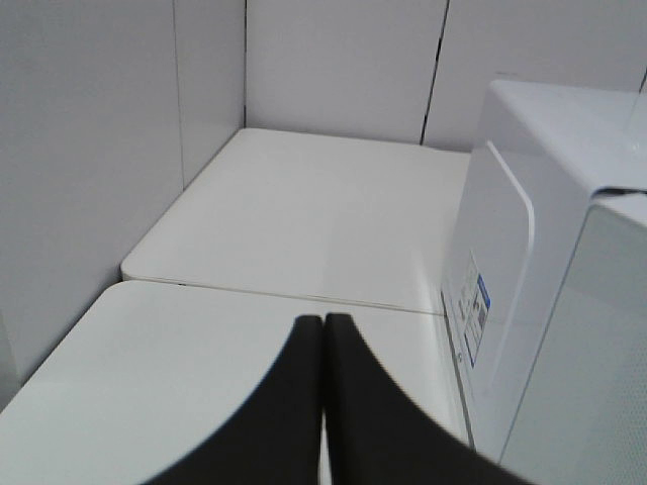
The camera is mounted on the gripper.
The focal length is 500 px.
The range from the camera to pixel 104,81 is 49.4cm.
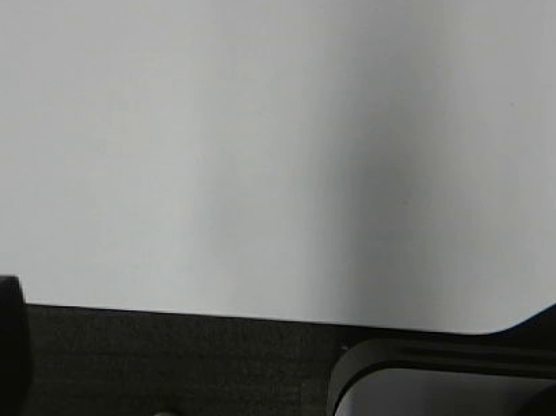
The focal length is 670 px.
The range from the camera to pixel 404,263 is 31.4cm.
